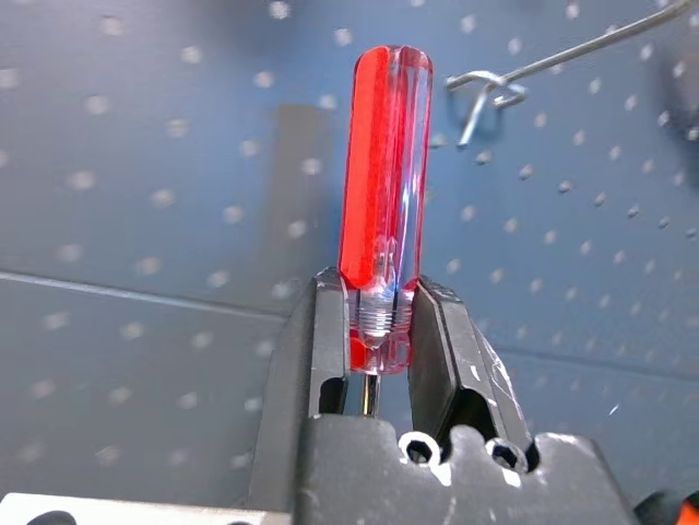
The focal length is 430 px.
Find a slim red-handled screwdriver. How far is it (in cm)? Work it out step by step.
Position in the image: (389, 164)
Edge pixels: (370, 373), (396, 46)
Size in pixels = √((396 − 370)² + (373 − 46)²) = 328 px
Physical size ≈ 8.7 cm
Depth = focal length × physical size ÷ size in pixels = 430 × 8.7 ÷ 328 = 11.4 cm
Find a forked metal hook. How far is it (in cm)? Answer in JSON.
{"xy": [486, 88], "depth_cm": 18.5}
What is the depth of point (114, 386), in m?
0.159
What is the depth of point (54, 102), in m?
0.140
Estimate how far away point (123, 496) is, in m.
0.168
